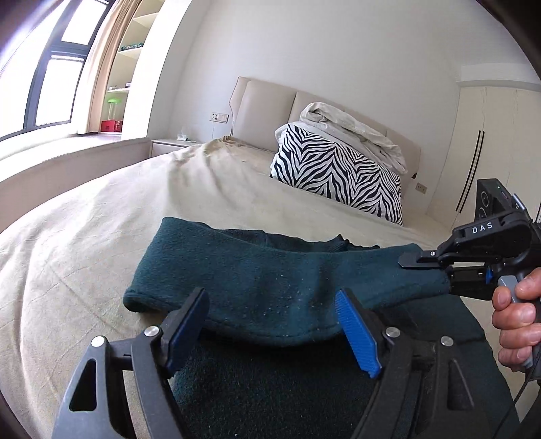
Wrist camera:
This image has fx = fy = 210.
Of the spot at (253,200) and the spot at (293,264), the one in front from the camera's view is the spot at (293,264).
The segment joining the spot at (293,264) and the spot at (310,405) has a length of 13.6 centimetres.
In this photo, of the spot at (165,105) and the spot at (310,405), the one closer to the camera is the spot at (310,405).
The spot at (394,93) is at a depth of 143.1 centimetres.
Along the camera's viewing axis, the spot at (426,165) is 172.2 centimetres out.
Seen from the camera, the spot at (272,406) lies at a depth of 10.3 centimetres.
